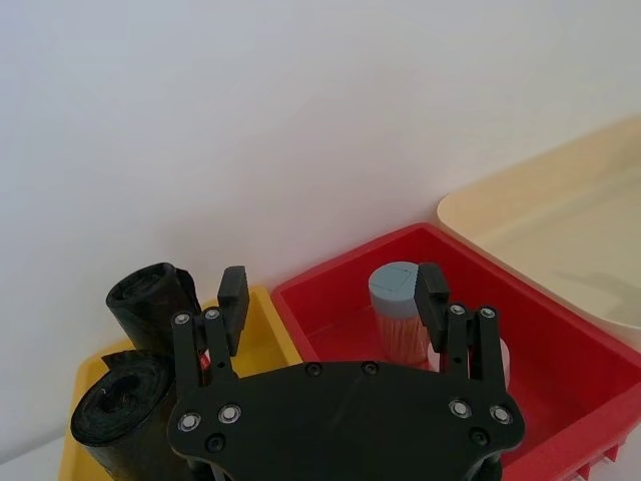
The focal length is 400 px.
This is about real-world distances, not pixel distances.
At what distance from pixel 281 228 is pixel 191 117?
12.7 centimetres

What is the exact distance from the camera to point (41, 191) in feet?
0.918

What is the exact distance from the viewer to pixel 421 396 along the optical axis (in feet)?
0.355

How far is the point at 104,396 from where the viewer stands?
0.183 meters

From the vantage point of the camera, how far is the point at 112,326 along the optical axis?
0.357 meters

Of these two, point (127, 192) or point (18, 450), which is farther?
point (18, 450)

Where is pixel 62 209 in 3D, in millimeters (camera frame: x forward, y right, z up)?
(291, -191, 24)

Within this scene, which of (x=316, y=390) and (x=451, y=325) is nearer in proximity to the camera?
(x=316, y=390)

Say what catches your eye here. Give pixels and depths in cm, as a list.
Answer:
- garbage bag [119,405]: 17.6 cm
- yellow bin [267,319]: 35.2 cm

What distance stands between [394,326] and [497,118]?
0.267m

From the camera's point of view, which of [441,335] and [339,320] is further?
[339,320]

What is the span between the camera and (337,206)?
0.396 metres

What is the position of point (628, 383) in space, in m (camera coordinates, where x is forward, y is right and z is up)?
(0.248, 0.196, -0.090)

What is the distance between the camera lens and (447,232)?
402 mm

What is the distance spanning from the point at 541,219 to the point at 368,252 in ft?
0.849

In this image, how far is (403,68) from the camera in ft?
1.209

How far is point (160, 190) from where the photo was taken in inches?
12.39

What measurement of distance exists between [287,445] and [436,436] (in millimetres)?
37
